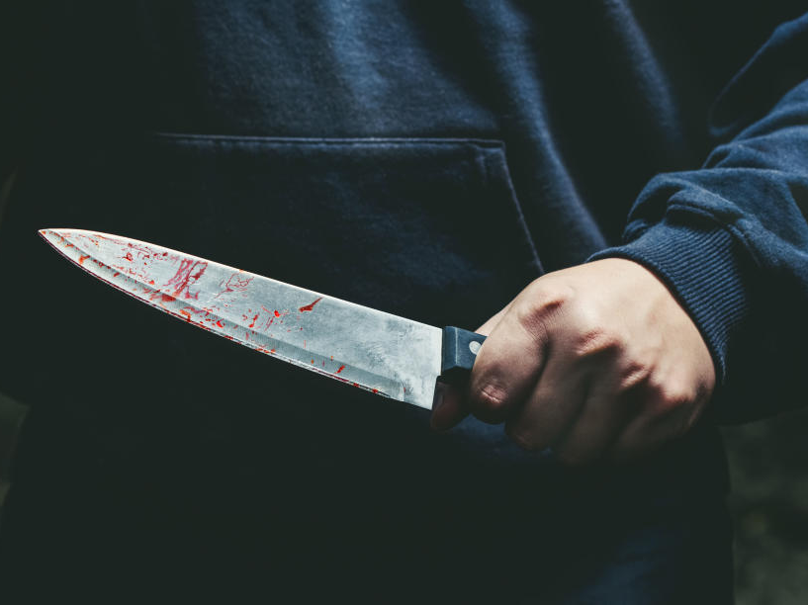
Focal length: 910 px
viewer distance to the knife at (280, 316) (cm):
44
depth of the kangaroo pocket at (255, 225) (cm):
50
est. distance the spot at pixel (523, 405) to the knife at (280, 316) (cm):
12
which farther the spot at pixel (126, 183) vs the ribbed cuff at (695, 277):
spot at pixel (126, 183)
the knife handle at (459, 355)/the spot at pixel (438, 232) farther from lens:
spot at pixel (438, 232)
